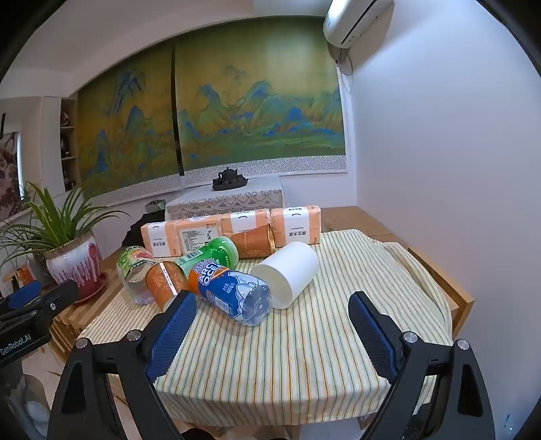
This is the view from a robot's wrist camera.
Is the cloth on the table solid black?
No
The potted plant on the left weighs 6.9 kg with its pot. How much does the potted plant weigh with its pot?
6.9 kg
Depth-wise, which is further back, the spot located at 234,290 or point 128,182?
Point 128,182.
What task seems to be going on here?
Picking up or sorting items on a table
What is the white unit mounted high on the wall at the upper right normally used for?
Cooling or heating the room
